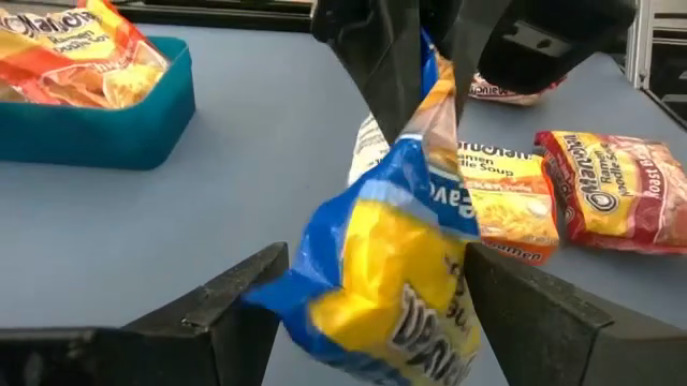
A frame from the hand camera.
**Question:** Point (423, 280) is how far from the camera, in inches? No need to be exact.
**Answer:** Roughly 3 in.

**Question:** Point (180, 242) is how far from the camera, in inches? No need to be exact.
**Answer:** Roughly 10 in.

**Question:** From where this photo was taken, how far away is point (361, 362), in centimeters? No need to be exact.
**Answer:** Roughly 8 cm.

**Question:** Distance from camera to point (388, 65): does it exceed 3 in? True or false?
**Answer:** True.

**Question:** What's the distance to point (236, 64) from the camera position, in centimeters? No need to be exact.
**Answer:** Roughly 43 cm.

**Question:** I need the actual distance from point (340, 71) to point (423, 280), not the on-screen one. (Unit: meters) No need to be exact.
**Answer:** Roughly 0.40 m.

